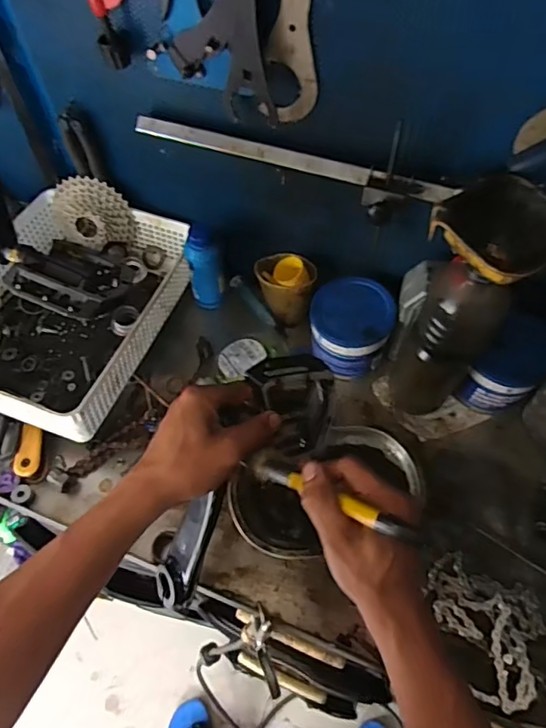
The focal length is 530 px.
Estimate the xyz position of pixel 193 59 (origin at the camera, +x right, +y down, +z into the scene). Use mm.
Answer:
(-79, -301, 523)

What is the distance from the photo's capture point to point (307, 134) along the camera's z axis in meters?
0.57

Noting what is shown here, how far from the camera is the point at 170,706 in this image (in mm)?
1241

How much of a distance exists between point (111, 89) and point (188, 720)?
1279 millimetres

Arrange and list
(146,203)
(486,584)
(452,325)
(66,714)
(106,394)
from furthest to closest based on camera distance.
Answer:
(66,714) → (146,203) → (106,394) → (486,584) → (452,325)

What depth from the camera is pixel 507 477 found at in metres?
0.65

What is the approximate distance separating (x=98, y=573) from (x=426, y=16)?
1.695 ft

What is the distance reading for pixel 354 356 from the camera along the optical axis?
65.8 centimetres

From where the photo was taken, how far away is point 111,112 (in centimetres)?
64.6

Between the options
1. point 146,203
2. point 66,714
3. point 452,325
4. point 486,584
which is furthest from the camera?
point 66,714

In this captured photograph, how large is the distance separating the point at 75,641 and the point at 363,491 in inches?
44.89

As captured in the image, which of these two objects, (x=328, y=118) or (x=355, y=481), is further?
(x=328, y=118)

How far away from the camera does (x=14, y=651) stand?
0.35 metres

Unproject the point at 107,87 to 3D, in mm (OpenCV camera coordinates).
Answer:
(-195, -325, 620)

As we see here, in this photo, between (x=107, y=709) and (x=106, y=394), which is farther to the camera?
(x=107, y=709)

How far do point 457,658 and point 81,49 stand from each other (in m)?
0.77

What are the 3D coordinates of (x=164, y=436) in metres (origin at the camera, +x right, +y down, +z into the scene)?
(-0.086, 0.058, 0.419)

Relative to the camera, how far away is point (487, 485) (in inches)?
25.34

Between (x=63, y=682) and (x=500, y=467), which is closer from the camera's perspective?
(x=500, y=467)

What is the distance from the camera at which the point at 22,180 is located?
79.5cm

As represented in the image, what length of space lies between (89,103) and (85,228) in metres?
0.17

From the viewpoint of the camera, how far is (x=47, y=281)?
0.47 metres

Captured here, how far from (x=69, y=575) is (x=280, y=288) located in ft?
1.46
